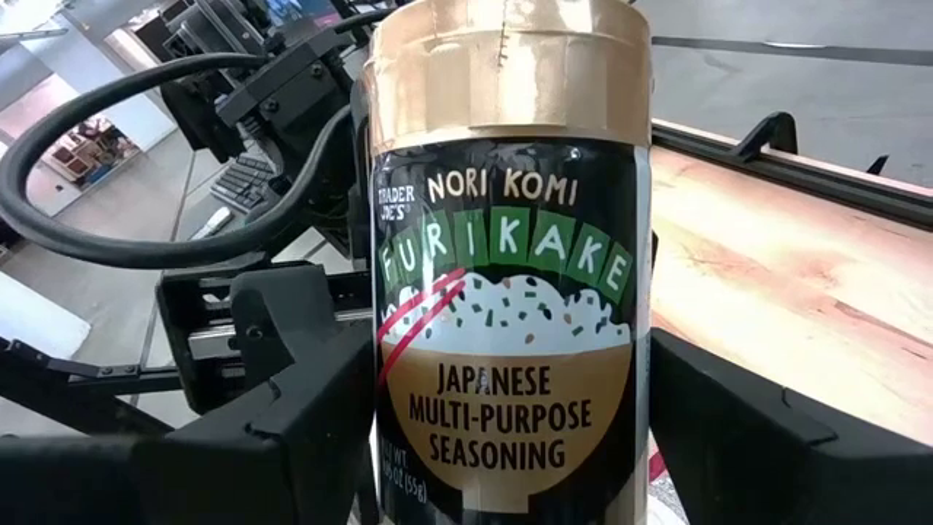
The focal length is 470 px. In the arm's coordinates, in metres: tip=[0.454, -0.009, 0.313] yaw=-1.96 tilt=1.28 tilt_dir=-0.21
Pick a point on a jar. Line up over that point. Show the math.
Jar: at (503, 277)
Where the gripper would land: (513, 345)
Error right in the image ≈ 0.012 m (measured parallel to the ground, though from here the point appears left of the landing spot)
Error up in the image ≈ -0.014 m (measured parallel to the ground, though from here the point appears above the landing spot)
Image right, in the arm's axes = (cos(yaw), sin(yaw)) = (cos(-1.96), sin(-1.96)) = (-0.379, -0.925)
Image up, in the arm's axes = (-sin(yaw), cos(yaw)) = (0.925, -0.379)
Move = error right × image right + error up × image up = 0.012 × (-0.379, -0.925) + (-0.014) × (0.925, -0.379) = (-0.017, -0.006) m
Target = tip + move = (0.454, -0.009) + (-0.017, -0.006) = (0.437, -0.015) m
Length of the move = √((-0.017)² + (-0.006)²) = 0.018 m
Lined up before the move (within 0.02 m)? 0.018 < 0.02, so yes
